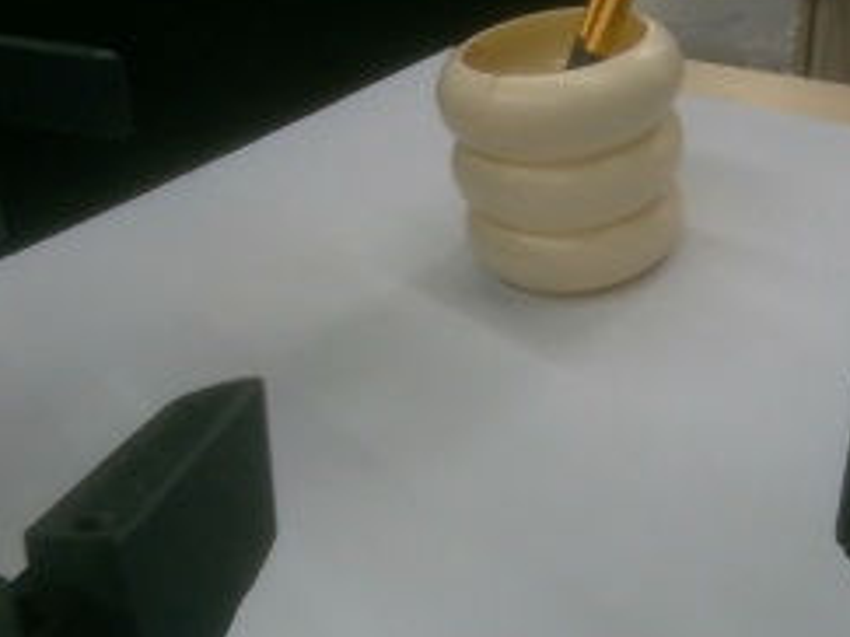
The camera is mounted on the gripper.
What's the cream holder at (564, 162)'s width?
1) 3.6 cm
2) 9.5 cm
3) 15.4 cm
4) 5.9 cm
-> 2
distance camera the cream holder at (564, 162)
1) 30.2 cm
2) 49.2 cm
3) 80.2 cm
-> 1
